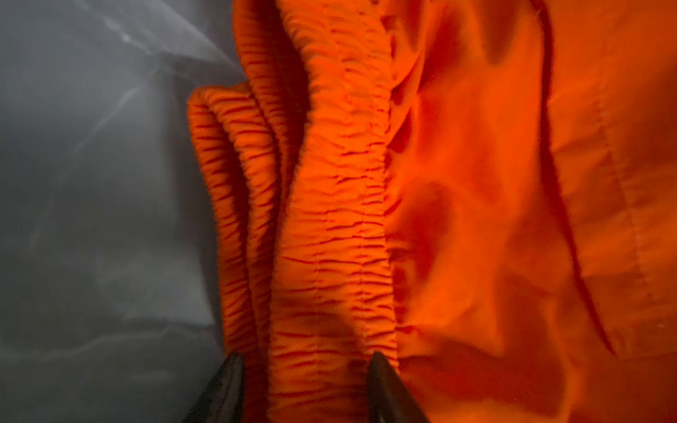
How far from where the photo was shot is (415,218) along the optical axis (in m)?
0.116

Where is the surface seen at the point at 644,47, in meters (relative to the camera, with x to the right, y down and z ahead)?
(0.112, -0.057, 0.119)

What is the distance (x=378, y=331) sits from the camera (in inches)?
3.82

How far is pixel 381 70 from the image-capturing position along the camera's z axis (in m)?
0.099

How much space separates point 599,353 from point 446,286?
0.064 m

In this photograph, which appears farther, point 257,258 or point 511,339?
point 511,339

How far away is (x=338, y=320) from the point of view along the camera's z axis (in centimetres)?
8.9

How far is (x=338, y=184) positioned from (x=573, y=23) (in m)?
0.114

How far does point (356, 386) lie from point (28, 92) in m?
0.114

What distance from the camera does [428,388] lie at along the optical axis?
0.363ft

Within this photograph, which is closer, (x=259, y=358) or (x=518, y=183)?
(x=259, y=358)

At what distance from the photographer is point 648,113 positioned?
120 millimetres

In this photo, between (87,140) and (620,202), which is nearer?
(87,140)

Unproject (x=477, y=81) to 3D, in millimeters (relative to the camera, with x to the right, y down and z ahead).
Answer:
(52, -47, 116)

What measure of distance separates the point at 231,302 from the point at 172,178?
0.136 ft

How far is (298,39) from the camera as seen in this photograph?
0.075 meters

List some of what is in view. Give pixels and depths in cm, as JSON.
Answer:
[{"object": "gathered elastic waistband", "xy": [330, 211], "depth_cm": 8.8}]

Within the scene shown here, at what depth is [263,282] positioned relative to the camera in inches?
3.50
